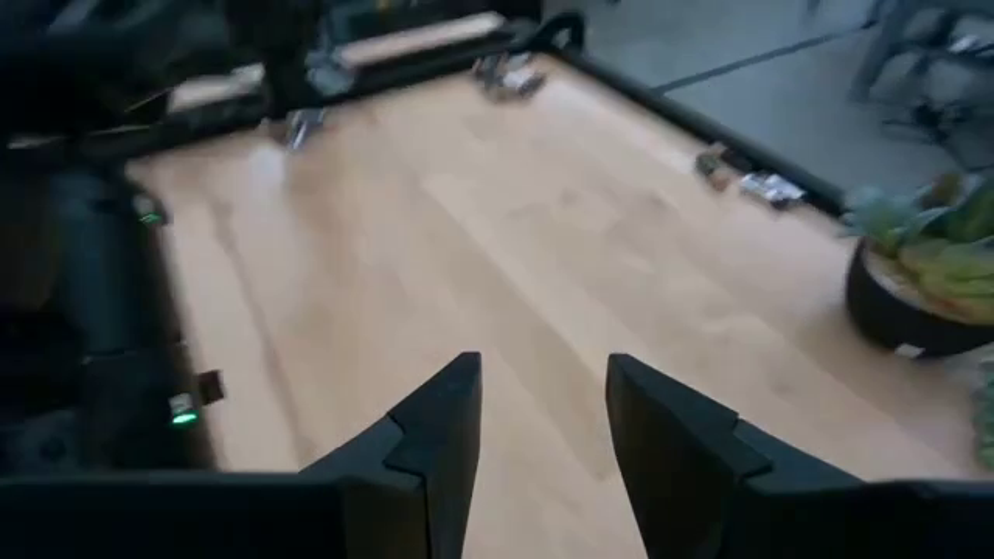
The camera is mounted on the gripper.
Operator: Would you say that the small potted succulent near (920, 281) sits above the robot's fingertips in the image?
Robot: yes
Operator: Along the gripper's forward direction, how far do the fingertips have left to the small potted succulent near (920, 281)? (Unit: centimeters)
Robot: 20.3 centimetres
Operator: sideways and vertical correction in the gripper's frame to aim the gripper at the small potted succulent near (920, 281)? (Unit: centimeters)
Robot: right: 25.8 centimetres; down: 5.6 centimetres
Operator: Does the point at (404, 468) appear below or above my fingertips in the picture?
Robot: below
